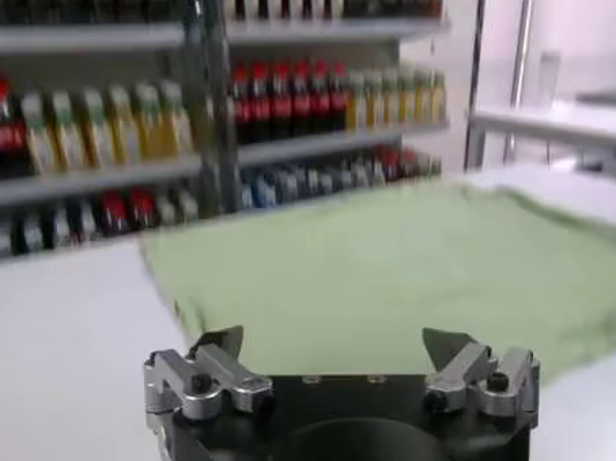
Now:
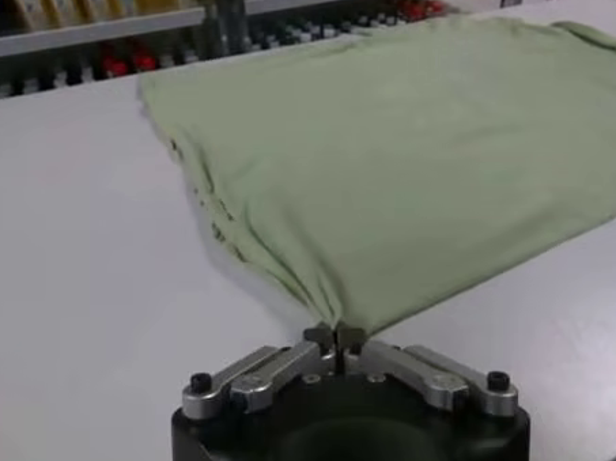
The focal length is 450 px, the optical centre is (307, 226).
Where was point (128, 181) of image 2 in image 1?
[130, 350]
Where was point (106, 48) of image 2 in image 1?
[107, 191]
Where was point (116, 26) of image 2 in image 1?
[119, 175]
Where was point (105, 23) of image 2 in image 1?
[109, 173]
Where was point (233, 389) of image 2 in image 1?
on the gripper
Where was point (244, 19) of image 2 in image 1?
[236, 165]
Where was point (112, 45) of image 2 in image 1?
[113, 188]
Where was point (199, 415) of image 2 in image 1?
on the gripper
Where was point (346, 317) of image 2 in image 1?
out of view
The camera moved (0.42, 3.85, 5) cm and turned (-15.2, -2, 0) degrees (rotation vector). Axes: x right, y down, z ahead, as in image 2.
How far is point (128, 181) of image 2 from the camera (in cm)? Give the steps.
Same point in image 1: (130, 350)
Lens distortion: small
With the camera's turn undone = (130, 350) rotated by (15.2, 2, 0) degrees = (154, 227)
Parallax in y = 227 - 181 = 46 px
Pixels from centre = 227 - 226 = 1 px
Depth = (focal length * move down - pixels from centre * move ahead) / parallax = (450 * 3.85 - 1 * 5) / 46 = (1732.5 - 5) / 46 = 1727.5 / 46 = 37.6 cm
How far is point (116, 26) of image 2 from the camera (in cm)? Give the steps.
Same point in image 1: (119, 175)
Lens distortion: small
With the camera's turn undone = (119, 175) rotated by (15.2, 2, 0) degrees = (125, 49)
Parallax in y = 49 - 26 = 23 px
Pixels from centre = 49 - 226 = -177 px
Depth = (focal length * move down - pixels from centre * move ahead) / parallax = (450 * 3.85 - (-177) * 5) / 23 = (1732.5 - (-885)) / 23 = 2617.5 / 23 = 113.8 cm
